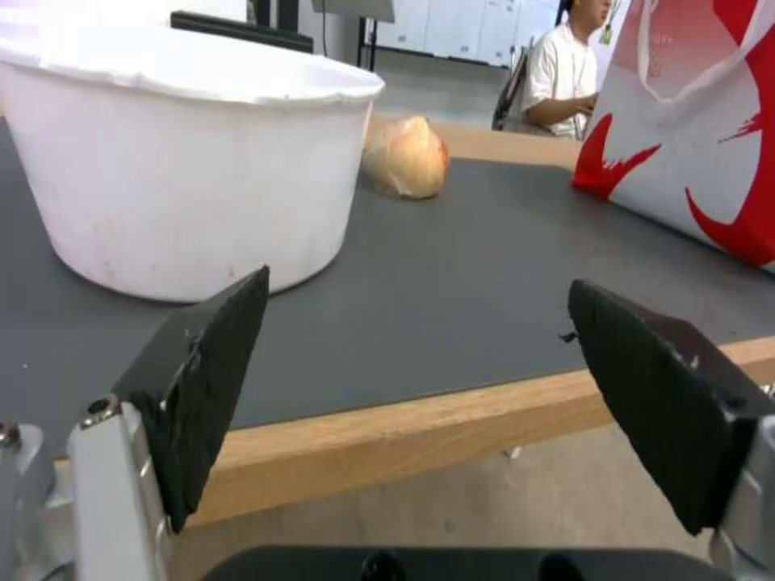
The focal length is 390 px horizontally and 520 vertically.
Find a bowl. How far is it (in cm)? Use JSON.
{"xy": [185, 161], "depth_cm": 20.0}
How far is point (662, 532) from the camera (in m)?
1.18
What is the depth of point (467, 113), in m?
3.32
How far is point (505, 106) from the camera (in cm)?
227.6
